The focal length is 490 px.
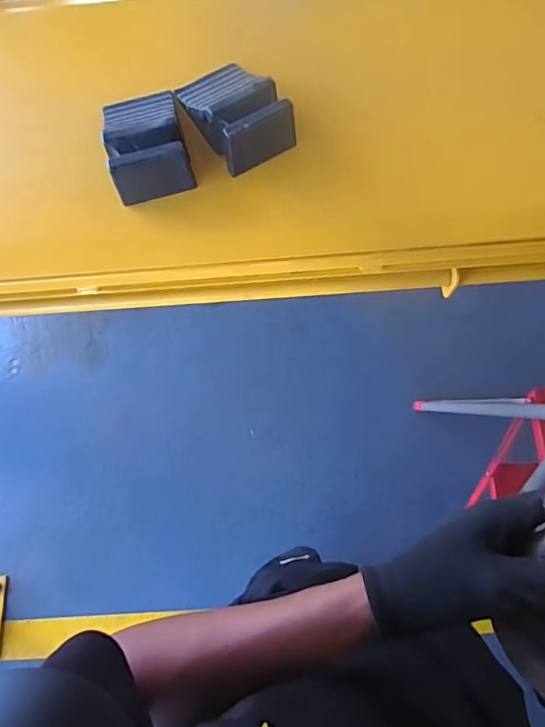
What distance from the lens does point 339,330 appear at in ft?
5.341

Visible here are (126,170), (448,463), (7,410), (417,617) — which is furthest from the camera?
(7,410)

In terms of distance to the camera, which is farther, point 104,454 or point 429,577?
point 104,454

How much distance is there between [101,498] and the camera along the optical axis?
1.529 m

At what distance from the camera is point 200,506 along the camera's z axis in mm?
1518

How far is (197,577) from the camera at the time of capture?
4.804ft

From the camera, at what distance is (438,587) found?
336mm

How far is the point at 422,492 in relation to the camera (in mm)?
1484

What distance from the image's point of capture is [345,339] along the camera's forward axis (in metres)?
1.610

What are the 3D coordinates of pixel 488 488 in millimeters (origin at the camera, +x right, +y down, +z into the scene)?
(454, 262, 1038)

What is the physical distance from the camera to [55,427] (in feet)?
5.178

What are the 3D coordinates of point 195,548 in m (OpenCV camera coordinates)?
(-0.232, 0.559, 1.489)

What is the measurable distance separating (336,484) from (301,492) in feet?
0.366

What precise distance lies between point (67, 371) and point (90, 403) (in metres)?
0.138

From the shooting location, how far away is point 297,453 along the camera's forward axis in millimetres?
1533

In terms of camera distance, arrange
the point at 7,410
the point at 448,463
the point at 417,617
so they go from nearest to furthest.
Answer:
1. the point at 417,617
2. the point at 448,463
3. the point at 7,410

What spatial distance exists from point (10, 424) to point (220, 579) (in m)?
0.831

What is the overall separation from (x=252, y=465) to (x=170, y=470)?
259 mm

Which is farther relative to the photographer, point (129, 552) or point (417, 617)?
point (129, 552)

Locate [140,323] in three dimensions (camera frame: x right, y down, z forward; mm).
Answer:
(-445, -135, 1662)

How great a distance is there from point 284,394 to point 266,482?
285 mm

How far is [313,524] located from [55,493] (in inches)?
31.40

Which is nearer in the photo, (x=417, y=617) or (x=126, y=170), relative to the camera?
(x=417, y=617)
